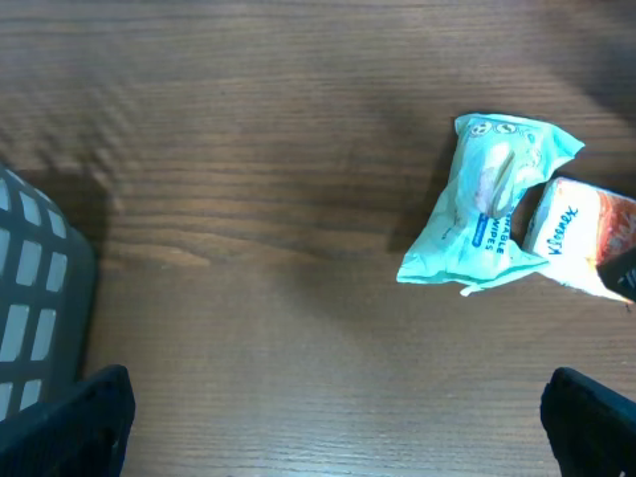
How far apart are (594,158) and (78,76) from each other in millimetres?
376

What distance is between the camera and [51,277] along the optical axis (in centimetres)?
23.3

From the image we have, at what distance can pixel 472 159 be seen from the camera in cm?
24.0

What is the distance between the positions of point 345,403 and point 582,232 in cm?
16.5

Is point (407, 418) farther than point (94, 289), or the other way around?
point (94, 289)

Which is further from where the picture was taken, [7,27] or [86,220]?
[7,27]

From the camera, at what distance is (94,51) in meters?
0.340

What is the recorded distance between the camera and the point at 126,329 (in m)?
0.280

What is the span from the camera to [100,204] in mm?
305

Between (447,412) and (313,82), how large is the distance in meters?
0.235

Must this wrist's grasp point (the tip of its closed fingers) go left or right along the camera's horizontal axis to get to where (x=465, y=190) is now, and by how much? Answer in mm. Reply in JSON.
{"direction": "right", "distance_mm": 79}

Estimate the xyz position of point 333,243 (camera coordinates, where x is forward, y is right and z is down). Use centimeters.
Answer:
(27.7, 1.0, 0.3)

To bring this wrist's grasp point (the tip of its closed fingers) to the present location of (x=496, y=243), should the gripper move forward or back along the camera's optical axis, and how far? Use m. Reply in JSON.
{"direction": "forward", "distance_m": 0.127}

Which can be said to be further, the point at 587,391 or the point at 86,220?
the point at 86,220

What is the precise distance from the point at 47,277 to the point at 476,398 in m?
0.244

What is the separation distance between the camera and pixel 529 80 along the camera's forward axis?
0.289m

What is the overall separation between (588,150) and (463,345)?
15.2 centimetres

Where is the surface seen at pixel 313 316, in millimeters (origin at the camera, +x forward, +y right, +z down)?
(267, -3, 48)

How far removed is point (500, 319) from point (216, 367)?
175 mm

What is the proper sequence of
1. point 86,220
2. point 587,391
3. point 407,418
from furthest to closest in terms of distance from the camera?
point 86,220, point 407,418, point 587,391

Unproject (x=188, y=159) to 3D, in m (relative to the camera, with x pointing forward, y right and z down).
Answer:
(0.306, -0.090, -0.055)

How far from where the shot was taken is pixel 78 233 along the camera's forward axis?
0.277 metres

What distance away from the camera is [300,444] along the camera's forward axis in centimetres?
25.0

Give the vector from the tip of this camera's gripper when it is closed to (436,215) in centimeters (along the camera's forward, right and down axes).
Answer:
(14.5, 6.4, -4.7)

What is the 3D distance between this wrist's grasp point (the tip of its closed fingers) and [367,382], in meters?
0.169

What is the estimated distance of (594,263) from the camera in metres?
0.228

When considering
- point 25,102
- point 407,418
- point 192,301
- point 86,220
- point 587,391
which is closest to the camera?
point 587,391
